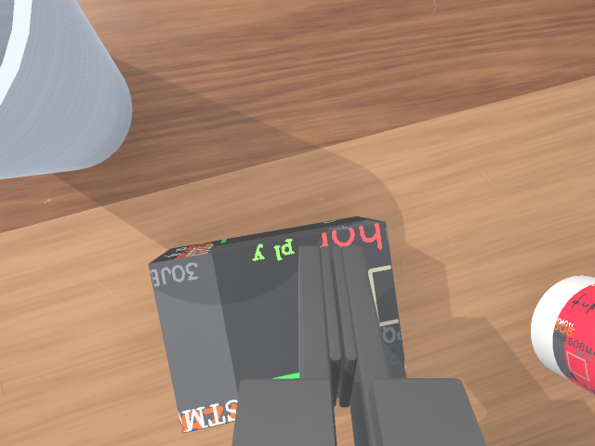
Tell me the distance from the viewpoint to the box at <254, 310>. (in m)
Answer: approximately 0.142m
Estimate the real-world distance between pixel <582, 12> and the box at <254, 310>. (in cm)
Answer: approximately 22.5cm
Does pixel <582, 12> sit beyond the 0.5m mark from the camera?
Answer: nope
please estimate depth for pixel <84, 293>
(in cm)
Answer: approximately 17.2cm
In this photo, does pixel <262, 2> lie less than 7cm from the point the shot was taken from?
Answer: nope
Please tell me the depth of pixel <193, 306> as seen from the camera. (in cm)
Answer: approximately 13.8cm
